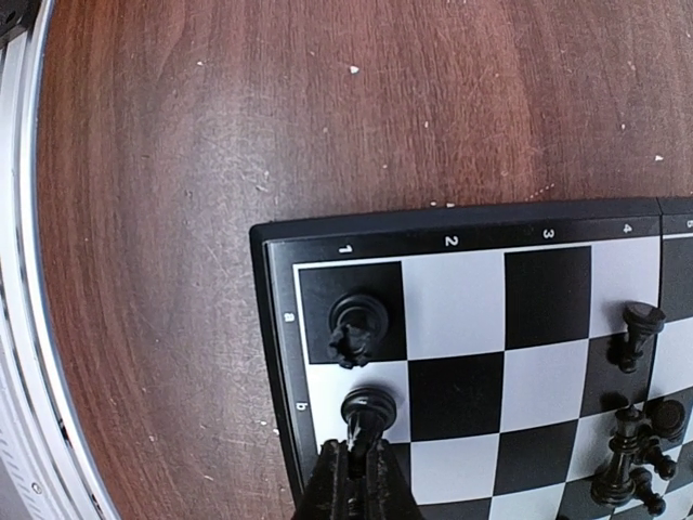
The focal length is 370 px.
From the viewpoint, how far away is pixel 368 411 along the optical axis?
0.107 metres

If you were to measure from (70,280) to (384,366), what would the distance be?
149mm

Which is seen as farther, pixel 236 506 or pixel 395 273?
pixel 236 506

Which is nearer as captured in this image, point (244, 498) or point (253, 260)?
point (253, 260)

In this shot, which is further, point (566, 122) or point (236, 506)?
point (236, 506)

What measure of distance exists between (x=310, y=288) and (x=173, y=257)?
0.202 feet

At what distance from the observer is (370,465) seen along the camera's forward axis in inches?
3.06

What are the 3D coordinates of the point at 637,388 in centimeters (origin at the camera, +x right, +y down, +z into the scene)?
(10.8, 5.0, 10.4)

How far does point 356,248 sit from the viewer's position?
4.28 inches

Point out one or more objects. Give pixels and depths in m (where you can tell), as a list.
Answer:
- board (273, 325): 0.114 m
- black pawn (368, 407): 0.108 m
- pale rail (22, 325)

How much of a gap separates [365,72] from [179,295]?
109mm

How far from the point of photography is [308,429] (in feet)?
0.386

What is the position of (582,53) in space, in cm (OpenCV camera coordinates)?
(8.9, -7.8, 10.7)

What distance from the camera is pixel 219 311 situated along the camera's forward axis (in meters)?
0.133

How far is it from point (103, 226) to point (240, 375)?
88mm

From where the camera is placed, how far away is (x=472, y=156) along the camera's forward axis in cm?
11.8

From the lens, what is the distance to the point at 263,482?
5.58 inches

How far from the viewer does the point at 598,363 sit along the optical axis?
105mm
